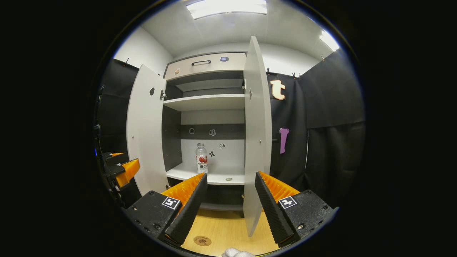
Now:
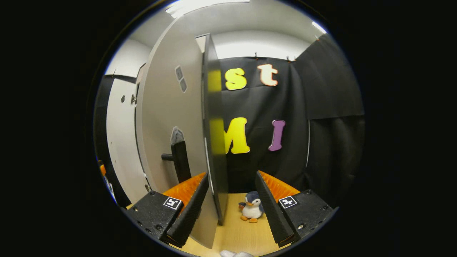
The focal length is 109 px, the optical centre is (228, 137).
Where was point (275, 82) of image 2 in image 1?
[283, 96]
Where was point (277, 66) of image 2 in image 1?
[285, 82]
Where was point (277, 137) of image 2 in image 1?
[283, 142]
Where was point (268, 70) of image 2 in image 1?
[278, 86]
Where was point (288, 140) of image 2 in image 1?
[291, 145]
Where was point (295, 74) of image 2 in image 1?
[299, 90]
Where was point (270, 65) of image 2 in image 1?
[279, 81]
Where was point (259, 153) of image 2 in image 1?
hidden
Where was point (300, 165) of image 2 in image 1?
[299, 166]
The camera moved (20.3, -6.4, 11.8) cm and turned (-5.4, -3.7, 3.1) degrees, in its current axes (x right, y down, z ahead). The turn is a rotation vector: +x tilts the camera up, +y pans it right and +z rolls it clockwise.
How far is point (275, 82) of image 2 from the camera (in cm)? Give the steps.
In image 1: (283, 96)
Lens distortion: too large to triangulate
Estimated depth ≈ 74.8 cm
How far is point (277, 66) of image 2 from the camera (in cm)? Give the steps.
In image 1: (285, 82)
Lens distortion: too large to triangulate
Estimated depth ≈ 70.8 cm
